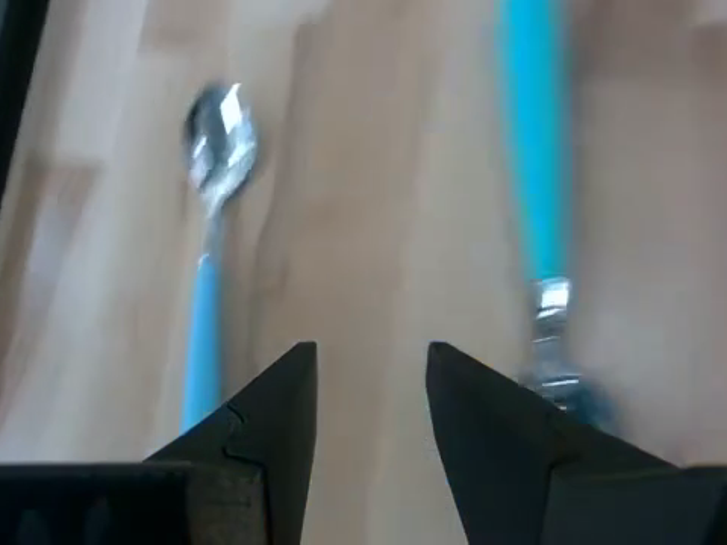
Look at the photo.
Operator: what's the forward distance to the light-blue spoon seen at (212, 227) from the fingertips along the gripper's pointing direction
A: 5.2 cm B: 9.9 cm
Robot: B
Operator: Looking at the image, does the teal-handled spoon seen at (541, 197) sit to the right of the end effector?
A: Yes B: No
Robot: A
Operator: Is the gripper lined up with the light-blue spoon seen at (212, 227) to within 3 cm?
A: No B: Yes
Robot: A
Operator: Would a 3 cm advance of the TCP along its approach vector fall short of the teal-handled spoon seen at (541, 197)?
A: No B: Yes
Robot: B
Operator: Would you say the end effector should go up or down, in its camera view, to point directly at the teal-handled spoon seen at (541, 197)?
A: down B: up
Robot: B
